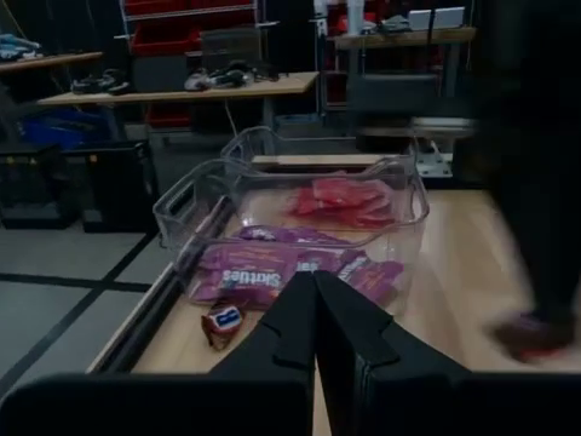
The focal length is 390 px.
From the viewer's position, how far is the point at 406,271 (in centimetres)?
42.3

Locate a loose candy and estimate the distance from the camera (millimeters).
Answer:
(223, 323), 349 millimeters

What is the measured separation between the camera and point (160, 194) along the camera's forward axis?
98.76 inches

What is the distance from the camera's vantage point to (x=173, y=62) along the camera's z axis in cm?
240.8

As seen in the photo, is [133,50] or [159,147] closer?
[133,50]

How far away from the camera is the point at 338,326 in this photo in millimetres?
76

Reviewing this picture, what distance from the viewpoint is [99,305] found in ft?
5.640

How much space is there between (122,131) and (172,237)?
2864mm

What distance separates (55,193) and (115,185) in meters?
0.473

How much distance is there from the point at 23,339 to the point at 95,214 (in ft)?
3.278

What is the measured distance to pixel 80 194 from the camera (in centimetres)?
234.4

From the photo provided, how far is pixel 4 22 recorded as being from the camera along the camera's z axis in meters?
3.989

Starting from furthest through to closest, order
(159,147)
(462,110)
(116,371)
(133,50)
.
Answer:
(159,147)
(133,50)
(116,371)
(462,110)

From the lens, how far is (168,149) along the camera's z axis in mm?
3638

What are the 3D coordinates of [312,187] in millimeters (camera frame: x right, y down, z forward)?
(33, -47, 601)

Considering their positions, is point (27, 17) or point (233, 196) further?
point (27, 17)

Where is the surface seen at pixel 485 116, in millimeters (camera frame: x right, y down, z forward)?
(82, -43, 169)

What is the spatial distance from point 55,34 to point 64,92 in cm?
135.3
